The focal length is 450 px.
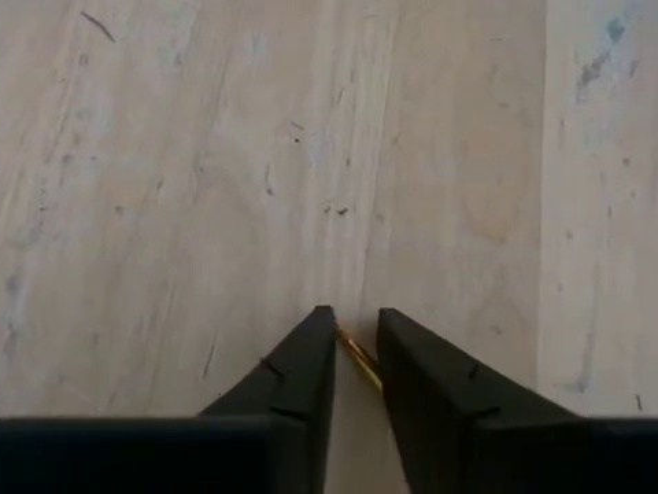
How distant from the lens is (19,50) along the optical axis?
3.05 inches

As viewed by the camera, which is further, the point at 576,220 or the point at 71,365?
the point at 576,220

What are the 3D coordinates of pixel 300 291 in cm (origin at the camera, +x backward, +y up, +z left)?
(-8.0, -0.8, 0.5)

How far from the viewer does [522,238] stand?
3.55 inches

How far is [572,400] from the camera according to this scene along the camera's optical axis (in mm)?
88

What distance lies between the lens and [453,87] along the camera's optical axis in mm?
90

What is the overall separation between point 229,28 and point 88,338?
62mm

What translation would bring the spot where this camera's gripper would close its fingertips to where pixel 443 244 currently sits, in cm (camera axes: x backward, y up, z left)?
(2.3, 2.0, -1.6)

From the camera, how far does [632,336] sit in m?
0.091

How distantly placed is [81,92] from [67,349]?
0.046 meters

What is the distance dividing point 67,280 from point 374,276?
54mm

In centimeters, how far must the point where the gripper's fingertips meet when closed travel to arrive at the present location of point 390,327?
3.2

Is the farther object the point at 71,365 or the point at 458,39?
the point at 458,39

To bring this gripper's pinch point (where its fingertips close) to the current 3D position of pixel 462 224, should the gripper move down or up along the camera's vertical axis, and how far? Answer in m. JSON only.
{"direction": "up", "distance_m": 0.024}

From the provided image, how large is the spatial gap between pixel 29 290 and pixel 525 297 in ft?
0.300

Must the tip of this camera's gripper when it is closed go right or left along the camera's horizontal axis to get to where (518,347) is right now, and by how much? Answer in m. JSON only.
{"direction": "right", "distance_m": 0.031}

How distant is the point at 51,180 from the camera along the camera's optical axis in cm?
7.6

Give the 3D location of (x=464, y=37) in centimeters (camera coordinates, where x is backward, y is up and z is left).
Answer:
(-9.6, 4.5, -2.9)

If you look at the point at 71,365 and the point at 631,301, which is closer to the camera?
the point at 71,365

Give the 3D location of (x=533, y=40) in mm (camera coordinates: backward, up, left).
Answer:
(-99, 45, -45)

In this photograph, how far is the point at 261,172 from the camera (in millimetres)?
82

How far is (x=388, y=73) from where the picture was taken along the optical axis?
9.0cm

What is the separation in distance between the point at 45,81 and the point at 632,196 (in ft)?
0.386

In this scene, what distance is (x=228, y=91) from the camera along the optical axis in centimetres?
8.2

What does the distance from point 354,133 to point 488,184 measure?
0.095ft
